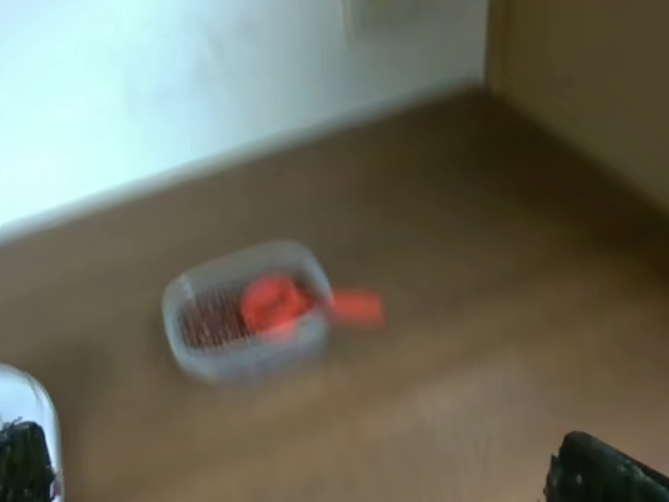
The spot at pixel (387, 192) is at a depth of 72.0cm.
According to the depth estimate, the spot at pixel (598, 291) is 56.6cm from the camera.
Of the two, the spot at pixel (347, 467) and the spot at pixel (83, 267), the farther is the spot at pixel (83, 267).
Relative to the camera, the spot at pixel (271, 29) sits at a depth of 71.8cm.
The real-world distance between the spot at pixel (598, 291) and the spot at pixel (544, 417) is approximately 16.9cm.
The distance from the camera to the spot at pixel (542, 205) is 66.8cm.
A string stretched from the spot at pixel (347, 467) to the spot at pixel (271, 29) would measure 56.6cm.
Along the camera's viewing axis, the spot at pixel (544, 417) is 47.2cm out.
